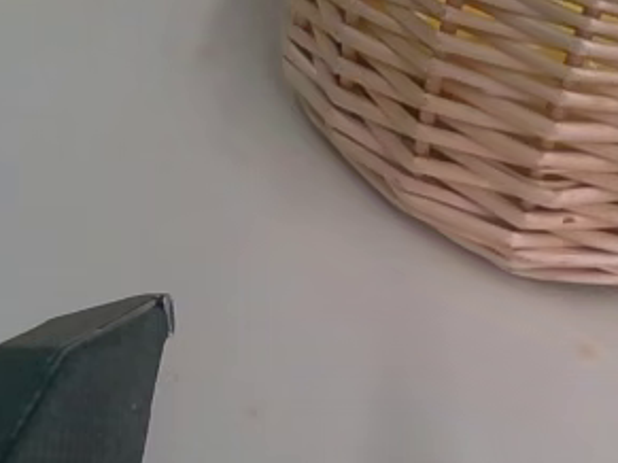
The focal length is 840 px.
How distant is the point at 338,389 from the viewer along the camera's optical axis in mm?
207

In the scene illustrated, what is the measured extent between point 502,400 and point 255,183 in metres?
0.100

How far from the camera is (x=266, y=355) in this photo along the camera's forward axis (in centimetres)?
21.1

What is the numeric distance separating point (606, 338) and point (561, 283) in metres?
0.023

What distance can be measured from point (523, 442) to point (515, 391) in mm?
15

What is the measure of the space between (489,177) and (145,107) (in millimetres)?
117

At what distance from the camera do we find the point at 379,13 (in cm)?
23.0

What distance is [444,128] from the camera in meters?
0.229

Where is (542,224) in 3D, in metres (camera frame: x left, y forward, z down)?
(-0.064, 0.225, -0.002)

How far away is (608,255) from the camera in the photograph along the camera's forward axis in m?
0.227

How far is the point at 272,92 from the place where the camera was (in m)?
0.298

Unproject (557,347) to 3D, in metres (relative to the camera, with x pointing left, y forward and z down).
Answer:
(-0.068, 0.225, 0.032)

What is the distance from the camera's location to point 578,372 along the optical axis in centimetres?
21.8

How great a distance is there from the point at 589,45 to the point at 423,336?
85 mm

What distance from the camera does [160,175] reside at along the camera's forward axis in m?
0.256

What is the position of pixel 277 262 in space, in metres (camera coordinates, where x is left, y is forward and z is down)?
(0.008, 0.235, 0.009)

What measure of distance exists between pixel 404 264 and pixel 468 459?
0.211 ft

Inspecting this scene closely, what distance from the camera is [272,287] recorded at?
228mm
